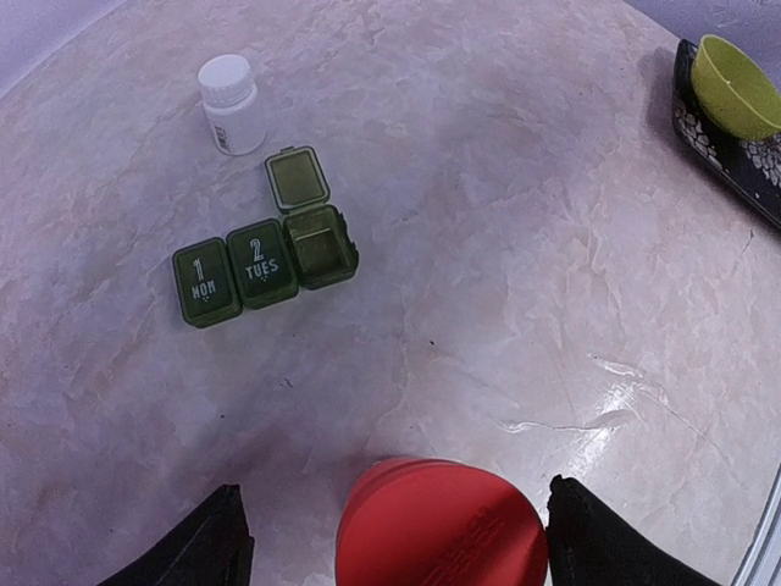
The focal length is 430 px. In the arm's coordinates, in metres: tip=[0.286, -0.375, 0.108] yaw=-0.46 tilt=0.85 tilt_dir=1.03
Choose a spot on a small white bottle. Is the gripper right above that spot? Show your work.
Small white bottle: at (228, 90)
Going straight down, the gripper lands at: (397, 507)
Gap right in the image ≈ -0.080 m
Gap up in the image ≈ 0.187 m
Image right, in the arm's axes = (cos(yaw), sin(yaw)) = (cos(-0.46), sin(-0.46)) = (0.896, -0.444)
Image up, in the arm's axes = (-sin(yaw), cos(yaw)) = (0.444, 0.896)
Move = gap right × image right + gap up × image up = -0.080 × (0.896, -0.444) + 0.187 × (0.444, 0.896) = (0.011, 0.203) m
Target = tip + move = (0.286, -0.375) + (0.011, 0.203) = (0.297, -0.172) m
Distance to move = √(0.011² + 0.203²) = 0.203 m
Lined up (within 0.02 m)? 0.203 ≥ 0.02, so no
